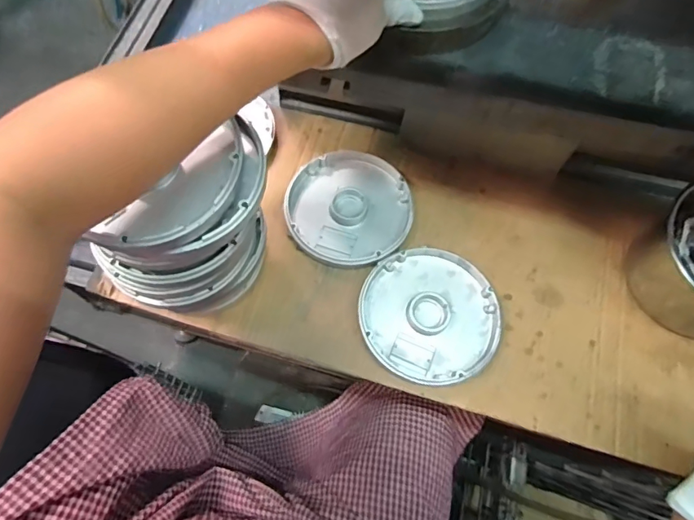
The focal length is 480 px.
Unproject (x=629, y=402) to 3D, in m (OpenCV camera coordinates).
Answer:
(0.275, 0.139, 0.495)

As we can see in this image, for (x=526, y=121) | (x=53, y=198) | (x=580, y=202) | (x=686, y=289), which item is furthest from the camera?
(x=580, y=202)

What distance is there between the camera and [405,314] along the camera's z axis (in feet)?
1.663

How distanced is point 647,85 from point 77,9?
213.3 centimetres

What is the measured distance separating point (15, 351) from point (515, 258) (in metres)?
0.476

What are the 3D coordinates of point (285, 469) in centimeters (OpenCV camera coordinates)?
(-9.8, 32.8, 74.9)

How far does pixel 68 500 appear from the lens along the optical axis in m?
0.413

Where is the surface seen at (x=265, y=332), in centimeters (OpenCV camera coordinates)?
(-8.6, 7.7, 50.0)

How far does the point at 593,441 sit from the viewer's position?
47.3 cm

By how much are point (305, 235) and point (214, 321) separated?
0.135 meters

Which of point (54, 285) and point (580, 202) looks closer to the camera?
point (54, 285)

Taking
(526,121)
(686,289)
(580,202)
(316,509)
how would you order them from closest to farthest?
(526,121)
(686,289)
(316,509)
(580,202)

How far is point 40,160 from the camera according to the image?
8.65 inches

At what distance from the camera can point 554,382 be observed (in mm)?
495

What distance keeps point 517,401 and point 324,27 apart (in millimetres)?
385

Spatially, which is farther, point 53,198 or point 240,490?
point 240,490

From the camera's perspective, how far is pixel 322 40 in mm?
328

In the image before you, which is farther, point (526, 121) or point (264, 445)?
point (264, 445)

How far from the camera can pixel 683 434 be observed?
1.571ft

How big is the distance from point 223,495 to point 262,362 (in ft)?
1.957

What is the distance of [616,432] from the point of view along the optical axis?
480 millimetres

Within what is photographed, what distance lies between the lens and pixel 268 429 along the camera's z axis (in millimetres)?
785

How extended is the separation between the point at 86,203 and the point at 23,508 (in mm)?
320
